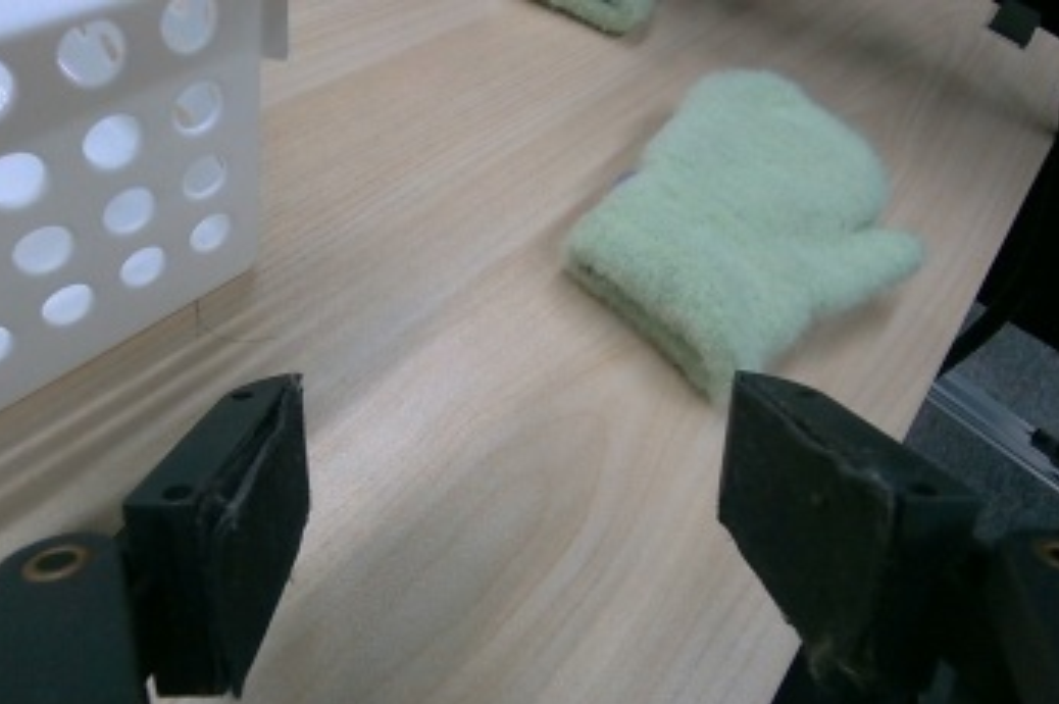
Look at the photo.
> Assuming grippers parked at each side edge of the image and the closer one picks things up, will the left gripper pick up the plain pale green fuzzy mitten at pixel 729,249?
no
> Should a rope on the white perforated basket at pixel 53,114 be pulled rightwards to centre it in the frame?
yes
